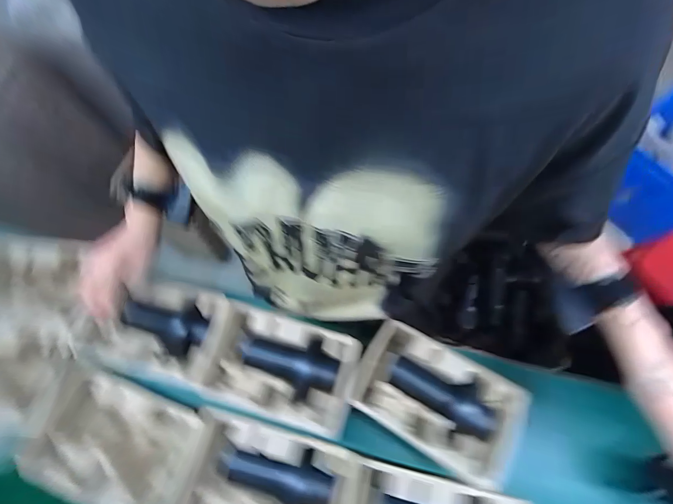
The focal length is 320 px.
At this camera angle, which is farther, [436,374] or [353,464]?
[436,374]

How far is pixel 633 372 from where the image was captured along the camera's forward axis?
353mm

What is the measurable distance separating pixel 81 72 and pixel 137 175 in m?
0.88

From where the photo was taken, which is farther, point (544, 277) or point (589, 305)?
point (544, 277)

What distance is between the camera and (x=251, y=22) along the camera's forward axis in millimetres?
169

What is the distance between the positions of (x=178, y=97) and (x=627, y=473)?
2.632 feet

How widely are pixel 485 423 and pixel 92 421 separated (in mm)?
594

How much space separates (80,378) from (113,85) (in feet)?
3.37

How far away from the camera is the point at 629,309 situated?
1.166 ft

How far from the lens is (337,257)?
0.934ft

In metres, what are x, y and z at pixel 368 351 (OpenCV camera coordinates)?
(0.051, 0.156, 0.498)

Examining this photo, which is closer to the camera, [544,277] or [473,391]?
[473,391]

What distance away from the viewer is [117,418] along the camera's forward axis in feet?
1.72

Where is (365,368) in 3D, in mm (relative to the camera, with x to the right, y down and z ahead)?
(44, 179, 487)

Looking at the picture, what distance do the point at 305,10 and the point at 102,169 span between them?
1161 mm

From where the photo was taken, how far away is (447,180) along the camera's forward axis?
21.0 cm

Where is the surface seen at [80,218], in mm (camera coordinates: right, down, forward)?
(-793, -103, 987)

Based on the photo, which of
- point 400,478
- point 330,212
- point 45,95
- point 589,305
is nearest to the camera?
point 330,212

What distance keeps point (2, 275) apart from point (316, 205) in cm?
67.2

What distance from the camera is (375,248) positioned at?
26.2 centimetres

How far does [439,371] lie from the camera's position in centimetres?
50.3

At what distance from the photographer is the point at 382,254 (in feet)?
0.87

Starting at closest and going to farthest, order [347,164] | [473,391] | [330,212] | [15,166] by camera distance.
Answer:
[347,164]
[330,212]
[473,391]
[15,166]
